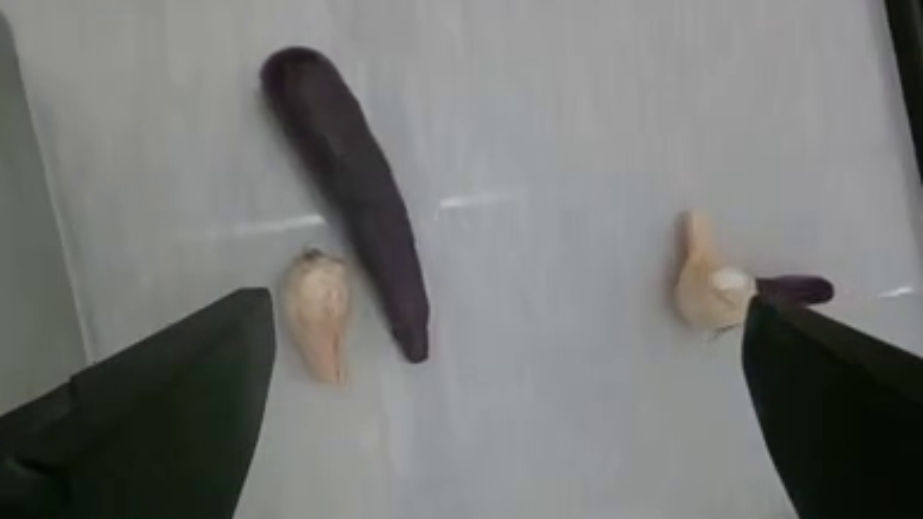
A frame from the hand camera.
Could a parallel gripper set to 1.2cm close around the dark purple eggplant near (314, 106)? No
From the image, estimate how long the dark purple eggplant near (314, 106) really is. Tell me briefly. Tip to tip, the dark purple eggplant near (314, 106) measures about 14.8cm.
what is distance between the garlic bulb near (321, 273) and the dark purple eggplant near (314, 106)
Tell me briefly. Straight-line distance, the garlic bulb near (321, 273) to the dark purple eggplant near (314, 106): 7.9cm.
